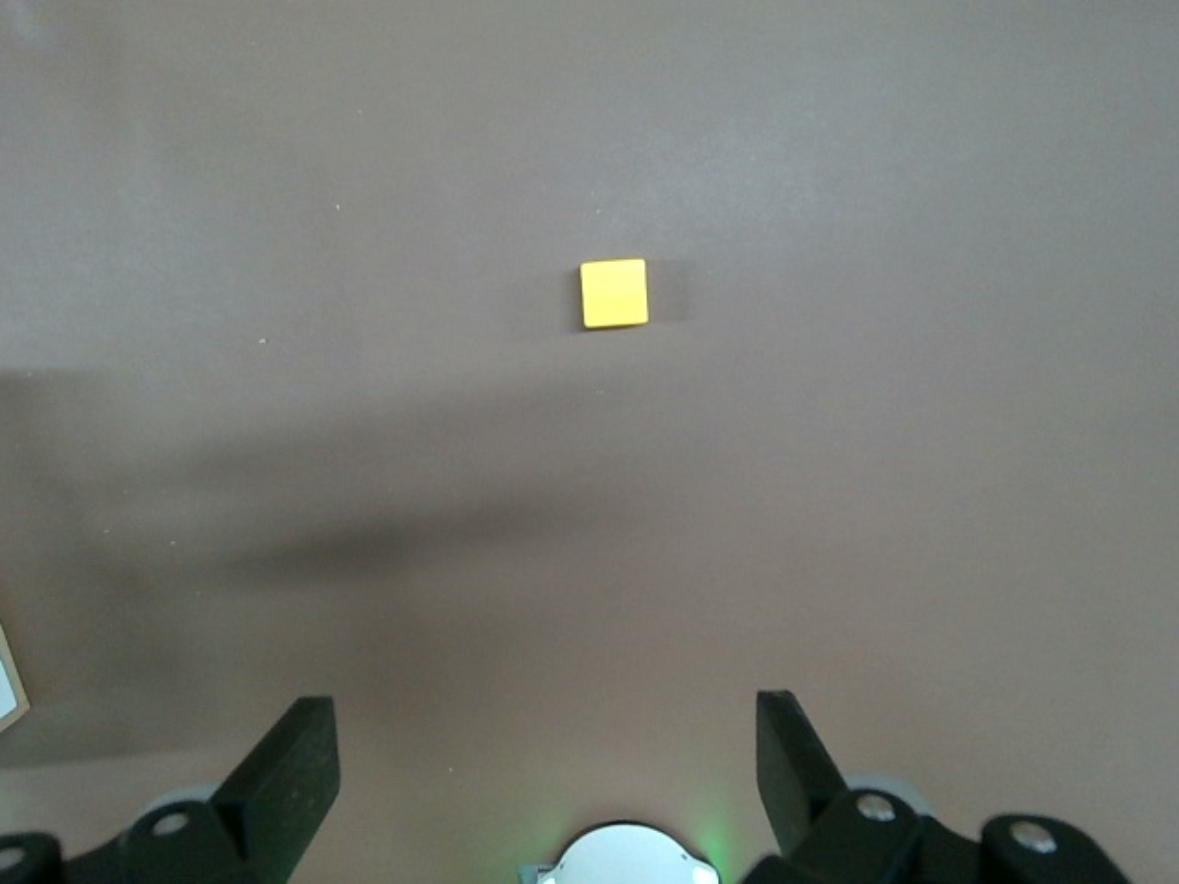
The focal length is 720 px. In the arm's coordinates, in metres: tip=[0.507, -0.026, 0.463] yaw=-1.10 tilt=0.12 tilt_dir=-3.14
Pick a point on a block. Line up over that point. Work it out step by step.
Block: at (614, 293)
Where the gripper would land: (605, 393)
Gap right in the picture ≈ 0.009 m
Gap up in the picture ≈ 0.085 m
Picture right, in the arm's axes = (cos(yaw), sin(yaw)) = (cos(-1.10), sin(-1.10)) = (0.454, -0.891)
Picture up, in the arm's axes = (-sin(yaw), cos(yaw)) = (0.891, 0.454)
Move = gap right × picture right + gap up × picture up = 0.009 × (0.454, -0.891) + 0.085 × (0.891, 0.454) = (0.080, 0.031) m
Target = tip + move = (0.507, -0.026) + (0.080, 0.031) = (0.587, 0.005) m
Distance to move = √(0.080² + 0.031²) = 0.086 m
Lined up before the move (within 0.02 m)? 0.086 ≥ 0.02, so no
